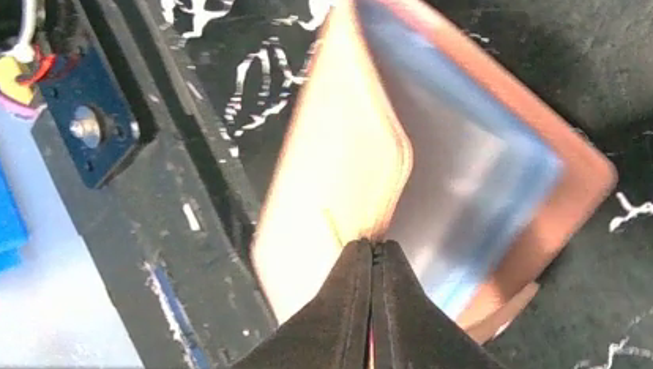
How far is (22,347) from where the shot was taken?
0.508 metres

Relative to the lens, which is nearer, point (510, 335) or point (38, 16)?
point (510, 335)

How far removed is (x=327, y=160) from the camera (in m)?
0.162

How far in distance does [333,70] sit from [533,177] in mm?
52

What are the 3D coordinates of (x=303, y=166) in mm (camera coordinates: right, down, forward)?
(-5, -5, 173)

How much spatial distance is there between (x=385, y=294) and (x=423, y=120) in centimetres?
5.6

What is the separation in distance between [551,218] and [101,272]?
278 mm

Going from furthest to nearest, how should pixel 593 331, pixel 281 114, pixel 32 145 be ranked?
pixel 32 145
pixel 281 114
pixel 593 331

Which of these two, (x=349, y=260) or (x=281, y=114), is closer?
(x=349, y=260)

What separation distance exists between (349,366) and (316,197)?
88mm

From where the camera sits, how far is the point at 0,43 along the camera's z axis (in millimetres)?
312

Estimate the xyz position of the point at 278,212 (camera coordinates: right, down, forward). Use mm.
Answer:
(-12, 7, 185)

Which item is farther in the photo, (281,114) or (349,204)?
(281,114)

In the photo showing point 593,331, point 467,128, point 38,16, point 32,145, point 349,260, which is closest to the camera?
point 349,260

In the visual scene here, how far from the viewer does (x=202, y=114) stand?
272 mm

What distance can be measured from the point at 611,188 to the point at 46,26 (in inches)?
10.20

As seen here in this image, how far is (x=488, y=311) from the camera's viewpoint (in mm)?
166

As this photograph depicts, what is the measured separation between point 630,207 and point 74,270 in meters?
0.325

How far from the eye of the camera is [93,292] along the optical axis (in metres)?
0.388

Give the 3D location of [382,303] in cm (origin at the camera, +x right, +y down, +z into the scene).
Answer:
(0.9, 1.8, 10.5)

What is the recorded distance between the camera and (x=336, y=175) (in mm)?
159

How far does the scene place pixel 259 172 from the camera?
25.3 centimetres

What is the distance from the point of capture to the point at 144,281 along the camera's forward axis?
34.1 centimetres
